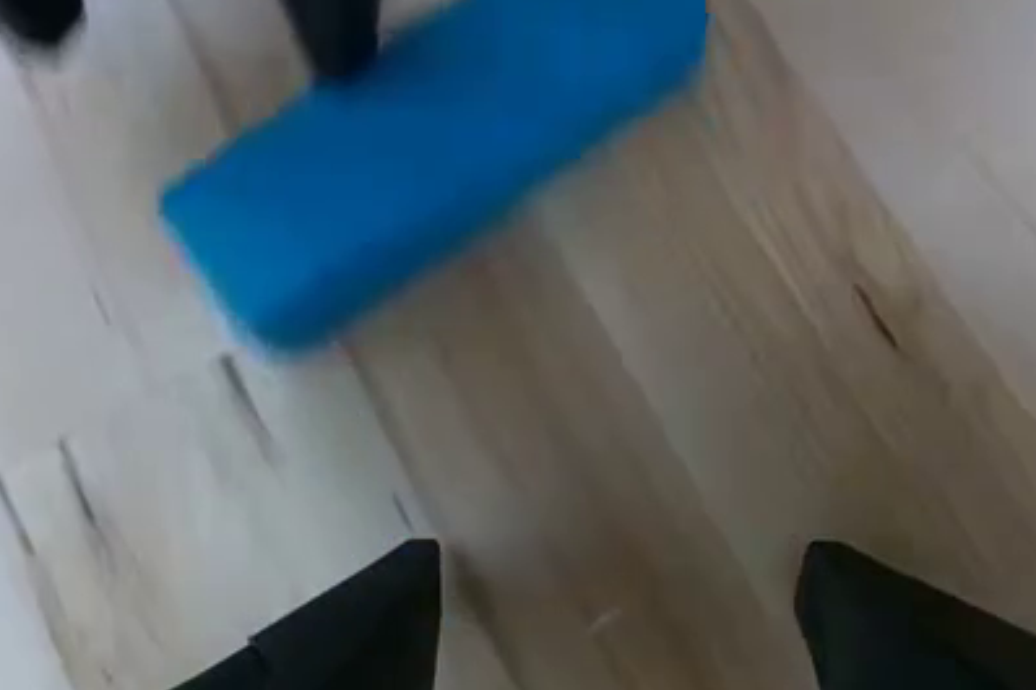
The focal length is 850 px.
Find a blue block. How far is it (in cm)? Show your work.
Location: (344, 196)
Opposite edges: (391, 43), (504, 209)
Apparent span = sqrt((504 - 391)^2 + (209 - 43)^2) = 201 px
Actual span: about 2.7 cm
Distance = focal length * actual span / apparent span = 850 * 2.7 / 201 = 11.4 cm
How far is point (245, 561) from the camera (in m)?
0.116
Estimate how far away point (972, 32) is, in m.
0.123
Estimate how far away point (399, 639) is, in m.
0.083
